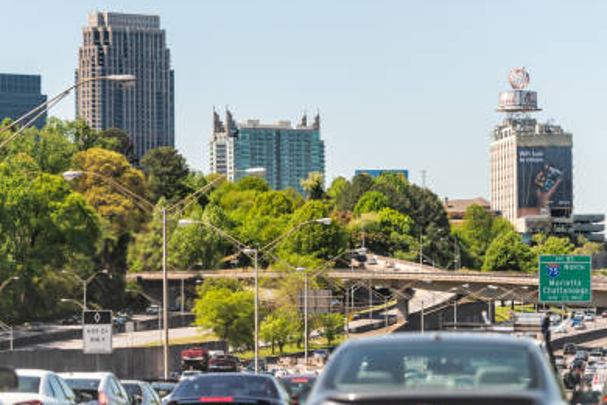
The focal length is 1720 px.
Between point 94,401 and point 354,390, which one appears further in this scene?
point 94,401

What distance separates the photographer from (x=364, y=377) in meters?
11.9

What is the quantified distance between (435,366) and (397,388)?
2.60ft

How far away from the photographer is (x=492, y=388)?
11447 mm

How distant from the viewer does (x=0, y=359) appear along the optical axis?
252 ft

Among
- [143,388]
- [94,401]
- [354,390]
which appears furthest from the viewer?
[143,388]

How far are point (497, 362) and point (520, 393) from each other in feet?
2.47

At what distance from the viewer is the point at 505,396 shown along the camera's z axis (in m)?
11.1

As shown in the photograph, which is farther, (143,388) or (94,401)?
(143,388)

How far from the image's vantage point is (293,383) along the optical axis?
120ft

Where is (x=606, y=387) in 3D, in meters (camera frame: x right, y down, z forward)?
(7.68, 4.68, 44.16)

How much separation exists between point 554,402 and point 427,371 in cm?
121

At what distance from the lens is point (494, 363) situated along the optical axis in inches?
472

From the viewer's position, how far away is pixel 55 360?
3032 inches

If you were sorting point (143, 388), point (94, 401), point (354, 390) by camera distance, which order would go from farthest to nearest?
point (143, 388) → point (94, 401) → point (354, 390)

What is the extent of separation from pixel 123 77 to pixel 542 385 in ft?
83.8

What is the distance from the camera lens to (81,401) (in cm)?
2749

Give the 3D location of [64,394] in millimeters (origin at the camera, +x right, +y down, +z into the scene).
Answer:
(-3581, 2883, 25776)

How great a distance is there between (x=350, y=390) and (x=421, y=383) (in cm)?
63

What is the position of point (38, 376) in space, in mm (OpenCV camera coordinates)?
(-3845, 2516, 24897)

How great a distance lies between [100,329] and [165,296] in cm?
285

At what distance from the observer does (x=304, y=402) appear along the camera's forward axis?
38.9ft
